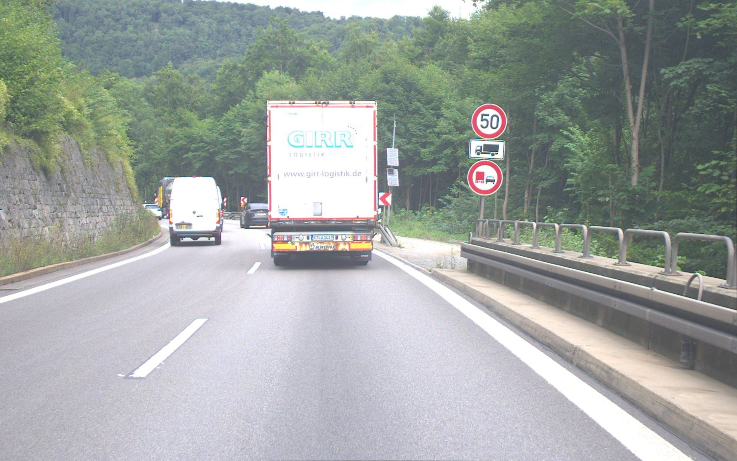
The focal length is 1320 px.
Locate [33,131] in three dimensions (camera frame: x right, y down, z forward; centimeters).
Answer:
(-932, -262, 3680)

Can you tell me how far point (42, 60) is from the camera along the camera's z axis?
3717 cm

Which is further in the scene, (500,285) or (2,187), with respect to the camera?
(2,187)

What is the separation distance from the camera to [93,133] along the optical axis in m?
47.8

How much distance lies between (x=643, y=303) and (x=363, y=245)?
58.1ft

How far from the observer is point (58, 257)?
3060 centimetres

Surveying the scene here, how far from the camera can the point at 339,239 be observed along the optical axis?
1188 inches

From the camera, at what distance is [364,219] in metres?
29.8

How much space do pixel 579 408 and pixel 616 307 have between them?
166 inches

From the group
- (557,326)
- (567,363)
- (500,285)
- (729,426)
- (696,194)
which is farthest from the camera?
(696,194)

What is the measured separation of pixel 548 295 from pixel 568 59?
731 inches

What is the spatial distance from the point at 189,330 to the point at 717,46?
69.3 feet

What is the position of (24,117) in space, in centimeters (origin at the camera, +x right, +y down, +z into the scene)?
(-960, -302, 3701)

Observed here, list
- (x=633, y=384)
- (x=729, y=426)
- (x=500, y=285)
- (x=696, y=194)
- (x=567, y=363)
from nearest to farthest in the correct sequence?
(x=729, y=426)
(x=633, y=384)
(x=567, y=363)
(x=500, y=285)
(x=696, y=194)

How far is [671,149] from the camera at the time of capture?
38802 millimetres

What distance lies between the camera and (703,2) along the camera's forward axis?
32.2 meters

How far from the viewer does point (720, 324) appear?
9.94m

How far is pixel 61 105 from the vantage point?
1578 inches

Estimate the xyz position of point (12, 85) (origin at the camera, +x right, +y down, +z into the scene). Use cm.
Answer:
(-937, -368, 3481)

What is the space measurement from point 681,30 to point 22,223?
17501 mm

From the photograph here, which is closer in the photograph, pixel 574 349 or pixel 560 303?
pixel 574 349

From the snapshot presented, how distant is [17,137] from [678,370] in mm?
24246

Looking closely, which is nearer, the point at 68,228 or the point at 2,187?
the point at 2,187
